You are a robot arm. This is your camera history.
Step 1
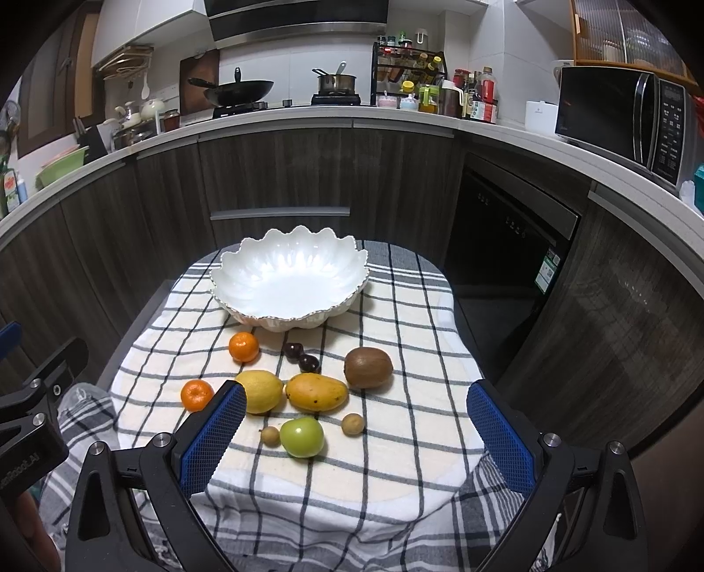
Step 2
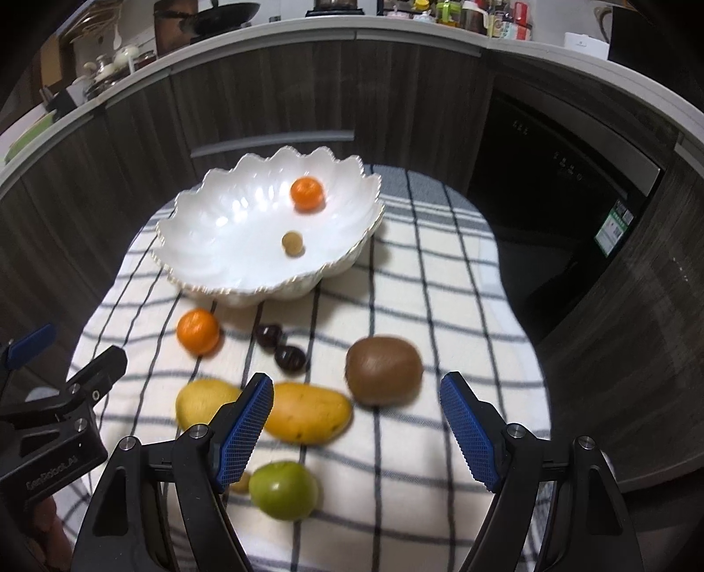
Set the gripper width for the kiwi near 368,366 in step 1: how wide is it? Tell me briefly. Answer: To fit around the kiwi near 368,366 in step 1, the fingers should spread 6.3cm.
